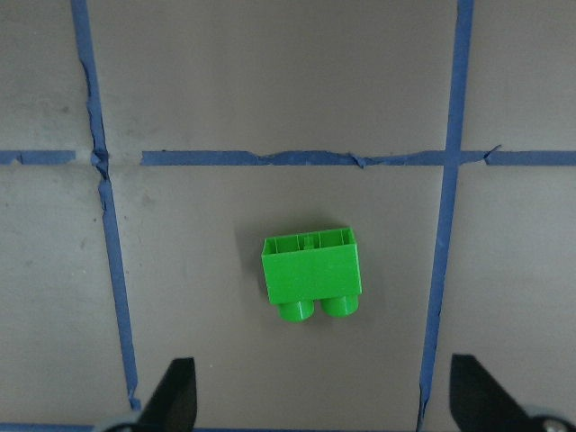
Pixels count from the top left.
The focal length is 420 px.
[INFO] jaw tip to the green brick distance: 12 centimeters
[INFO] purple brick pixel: not visible
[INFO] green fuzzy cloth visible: no
